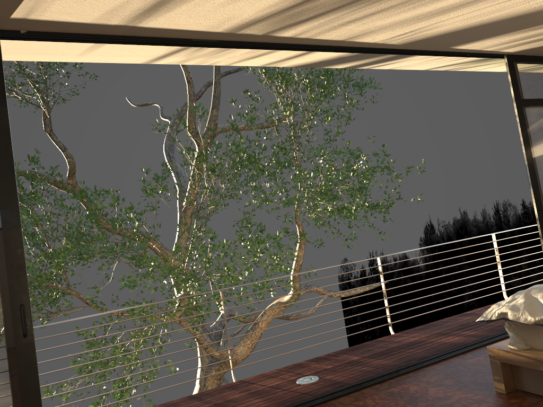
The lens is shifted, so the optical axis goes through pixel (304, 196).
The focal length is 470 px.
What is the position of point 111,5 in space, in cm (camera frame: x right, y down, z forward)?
(-97, -96, 235)

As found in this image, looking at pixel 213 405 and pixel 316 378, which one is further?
pixel 316 378

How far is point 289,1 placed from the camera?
251cm

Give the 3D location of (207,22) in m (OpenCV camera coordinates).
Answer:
(-0.57, -1.02, 2.74)

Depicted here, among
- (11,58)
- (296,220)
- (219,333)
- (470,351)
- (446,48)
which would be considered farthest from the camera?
(219,333)

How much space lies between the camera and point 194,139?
1149 cm

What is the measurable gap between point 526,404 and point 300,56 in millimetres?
2902

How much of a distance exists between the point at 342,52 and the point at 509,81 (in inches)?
68.1

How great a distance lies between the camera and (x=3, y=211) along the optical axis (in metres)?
2.46

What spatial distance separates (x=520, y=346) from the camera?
2.71 meters

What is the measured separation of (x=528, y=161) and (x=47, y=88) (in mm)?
8360

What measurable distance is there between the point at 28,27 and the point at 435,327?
4.10 m

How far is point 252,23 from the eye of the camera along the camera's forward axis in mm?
2825

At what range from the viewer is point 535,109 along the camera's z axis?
448 cm

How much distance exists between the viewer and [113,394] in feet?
20.8

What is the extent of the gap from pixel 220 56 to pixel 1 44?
1.42 meters

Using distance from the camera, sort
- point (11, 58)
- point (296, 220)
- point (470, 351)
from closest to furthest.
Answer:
point (11, 58) → point (470, 351) → point (296, 220)

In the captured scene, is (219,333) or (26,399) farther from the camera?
(219,333)

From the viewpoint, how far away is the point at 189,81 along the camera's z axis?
35.6 ft

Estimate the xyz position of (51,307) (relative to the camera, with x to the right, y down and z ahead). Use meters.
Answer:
(-4.35, 1.91, 8.05)

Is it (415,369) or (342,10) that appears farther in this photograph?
(415,369)

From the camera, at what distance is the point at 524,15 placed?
3.16 metres

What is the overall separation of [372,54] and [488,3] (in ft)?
4.06
